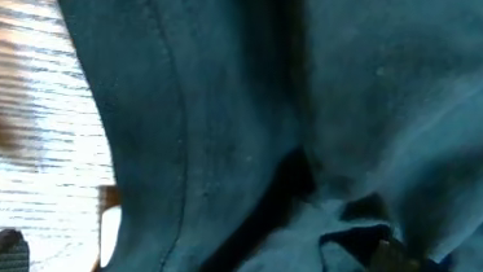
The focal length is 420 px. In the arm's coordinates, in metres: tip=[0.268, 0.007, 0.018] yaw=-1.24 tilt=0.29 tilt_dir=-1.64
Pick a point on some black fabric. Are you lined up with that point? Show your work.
Black fabric: pixel (339, 23)
Where the gripper would land: (172, 172)
Error right in the image ≈ 0.042 m
Error up in the image ≈ 0.042 m
Image right, in the arm's axes = (cos(yaw), sin(yaw)) = (cos(-1.24), sin(-1.24)) = (0.325, -0.946)
Image up, in the arm's axes = (-sin(yaw), cos(yaw)) = (0.946, 0.325)
Move = error right × image right + error up × image up = 0.042 × (0.325, -0.946) + 0.042 × (0.946, 0.325) = (0.053, -0.026) m
Target = tip + move = (0.268, 0.007) + (0.053, -0.026) = (0.321, -0.019) m
Distance to move = √(0.053² + (-0.026)²) = 0.059 m
Lined up (within 0.02 m)? 0.059 ≥ 0.02, so no
